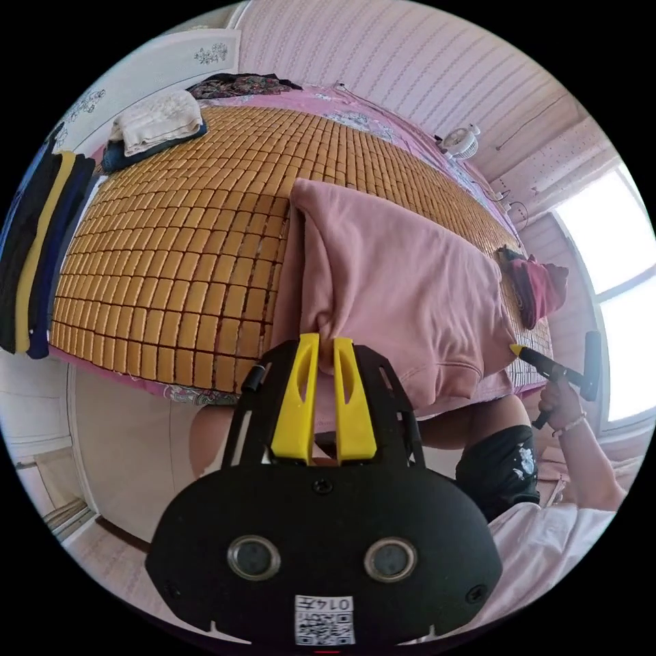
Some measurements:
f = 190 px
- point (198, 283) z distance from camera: 25.0 centimeters
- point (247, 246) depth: 28.7 centimeters
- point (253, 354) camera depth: 25.5 centimeters
